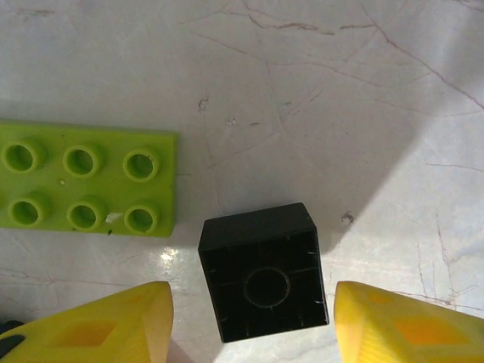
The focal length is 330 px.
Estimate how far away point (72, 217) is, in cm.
9.3
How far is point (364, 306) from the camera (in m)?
0.074
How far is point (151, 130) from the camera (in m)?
0.101
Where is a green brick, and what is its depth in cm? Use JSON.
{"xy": [55, 177], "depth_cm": 9.3}
